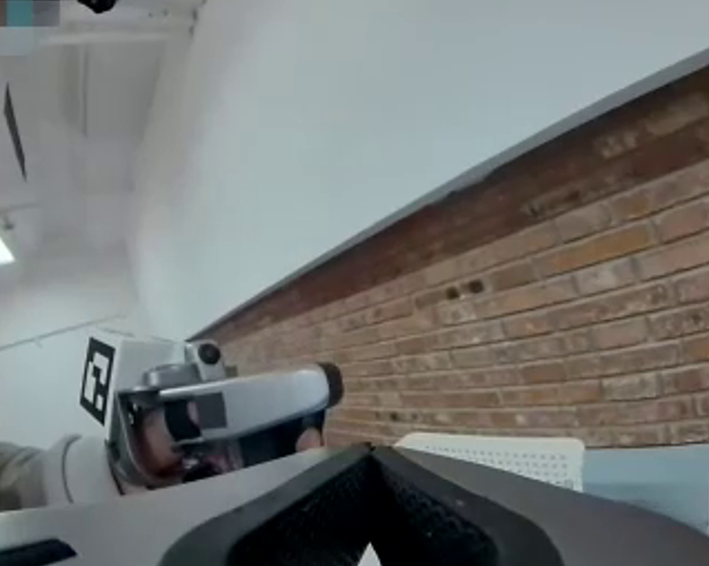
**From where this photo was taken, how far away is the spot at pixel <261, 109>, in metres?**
0.991 metres

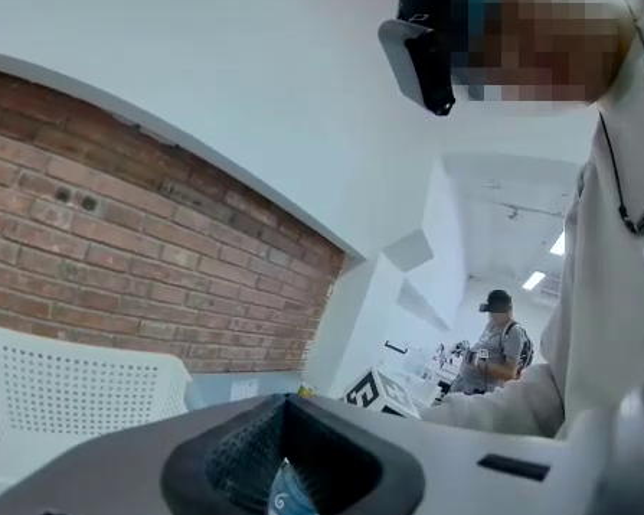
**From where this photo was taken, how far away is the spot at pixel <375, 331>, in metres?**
1.169 metres

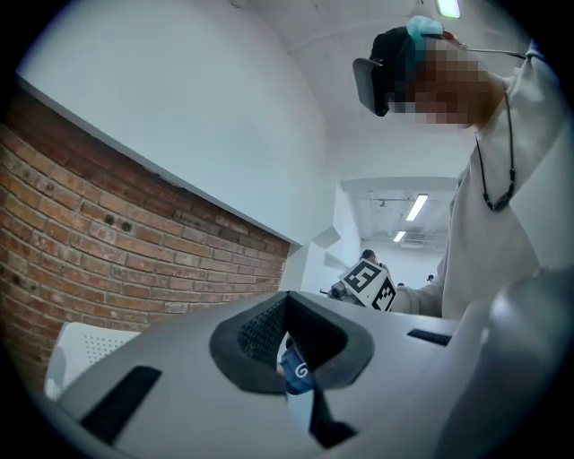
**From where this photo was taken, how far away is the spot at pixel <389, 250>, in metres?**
4.676 metres

